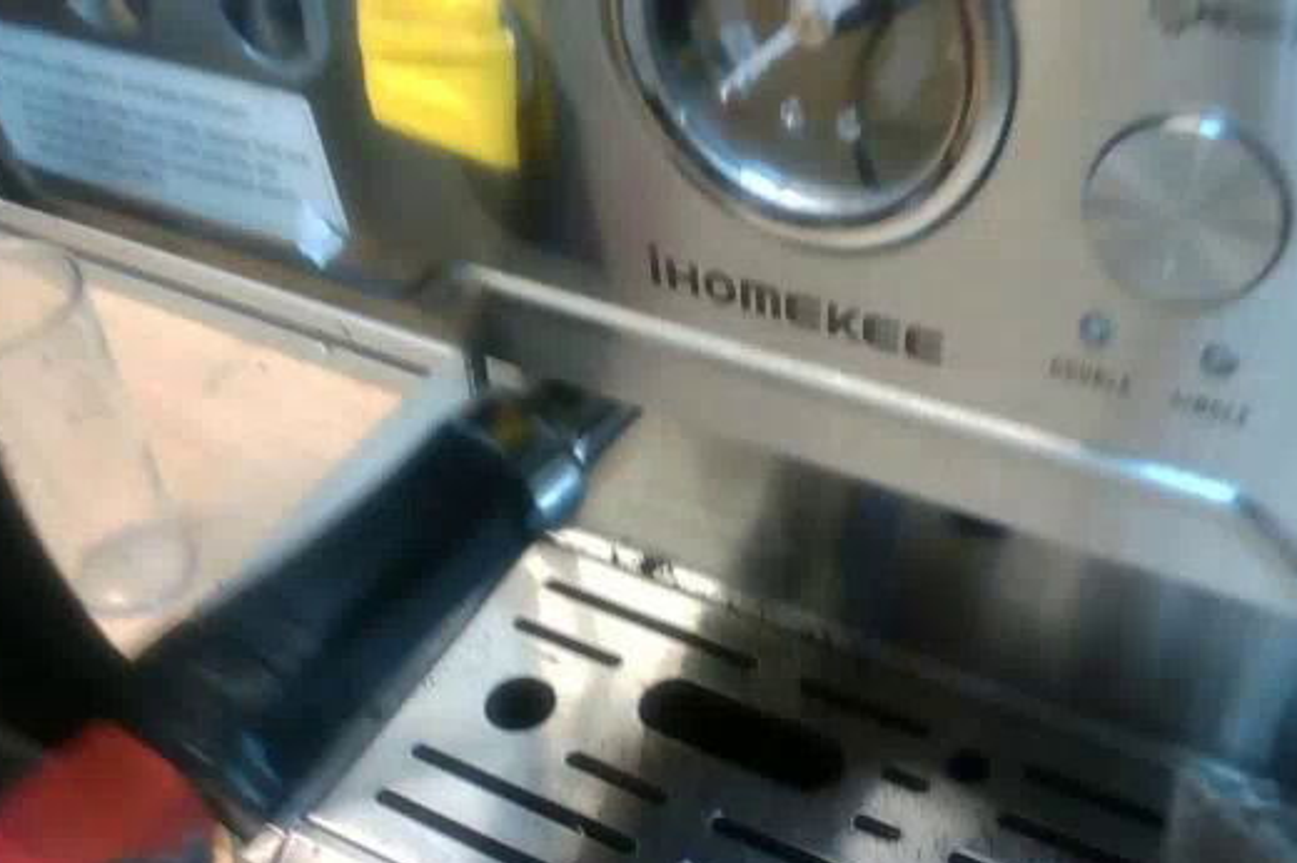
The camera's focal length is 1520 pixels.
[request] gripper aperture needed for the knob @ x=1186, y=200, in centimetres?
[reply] about 2.0 cm
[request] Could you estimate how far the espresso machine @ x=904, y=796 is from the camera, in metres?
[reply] about 0.369 m
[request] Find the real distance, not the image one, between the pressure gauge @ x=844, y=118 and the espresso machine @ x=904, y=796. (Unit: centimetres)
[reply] about 22.9 cm
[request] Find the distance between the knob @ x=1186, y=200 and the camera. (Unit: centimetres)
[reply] about 15.2 cm
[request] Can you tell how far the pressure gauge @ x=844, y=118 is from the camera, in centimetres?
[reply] about 16.5 cm
